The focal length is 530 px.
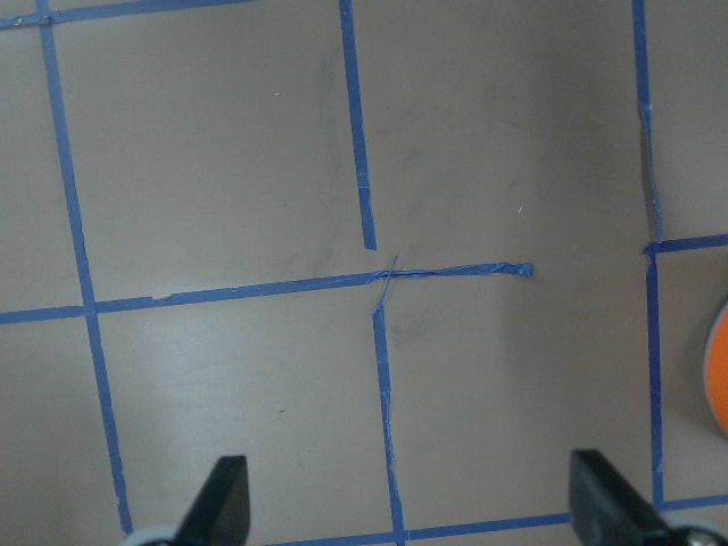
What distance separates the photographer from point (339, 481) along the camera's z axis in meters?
0.47

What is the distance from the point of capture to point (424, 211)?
443 mm

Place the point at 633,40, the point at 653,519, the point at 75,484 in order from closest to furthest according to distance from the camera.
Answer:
the point at 653,519, the point at 633,40, the point at 75,484

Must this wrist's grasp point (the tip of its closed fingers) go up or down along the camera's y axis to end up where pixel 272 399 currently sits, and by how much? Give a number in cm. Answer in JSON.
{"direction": "down", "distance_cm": 5.5}

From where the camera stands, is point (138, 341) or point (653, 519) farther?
point (138, 341)

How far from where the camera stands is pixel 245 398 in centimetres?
46.3

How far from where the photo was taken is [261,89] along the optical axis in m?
0.43

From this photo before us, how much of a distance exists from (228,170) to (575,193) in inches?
11.46

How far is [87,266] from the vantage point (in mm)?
445

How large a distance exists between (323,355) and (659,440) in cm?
31.3

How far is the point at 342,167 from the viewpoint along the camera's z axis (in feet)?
1.44

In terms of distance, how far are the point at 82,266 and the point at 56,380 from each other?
105 mm

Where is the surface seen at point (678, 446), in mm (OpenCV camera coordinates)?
(279, 161, 475)

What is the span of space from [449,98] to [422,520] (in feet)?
1.23

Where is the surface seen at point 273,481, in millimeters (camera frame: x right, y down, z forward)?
(-88, 191, 473)

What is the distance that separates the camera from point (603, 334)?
1.507 ft

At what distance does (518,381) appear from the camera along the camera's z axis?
0.46 meters

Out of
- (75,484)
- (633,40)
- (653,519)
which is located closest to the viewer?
(653,519)

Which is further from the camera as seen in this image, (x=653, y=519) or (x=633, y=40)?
(x=633, y=40)

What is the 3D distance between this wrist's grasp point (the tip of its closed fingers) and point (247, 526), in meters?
0.05

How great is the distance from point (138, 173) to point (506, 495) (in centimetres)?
42.8

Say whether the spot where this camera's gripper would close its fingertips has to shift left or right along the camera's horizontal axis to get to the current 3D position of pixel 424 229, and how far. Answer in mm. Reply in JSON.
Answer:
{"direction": "right", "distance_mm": 35}

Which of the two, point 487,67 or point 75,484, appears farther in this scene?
point 75,484

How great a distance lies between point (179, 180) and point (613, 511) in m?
0.40

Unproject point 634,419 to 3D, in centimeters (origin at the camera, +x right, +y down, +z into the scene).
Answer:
(23.6, 13.4, 47.0)

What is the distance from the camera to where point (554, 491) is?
1.571ft

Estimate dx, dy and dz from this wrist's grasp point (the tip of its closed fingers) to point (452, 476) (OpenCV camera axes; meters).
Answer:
(0.063, 0.127, 0.315)
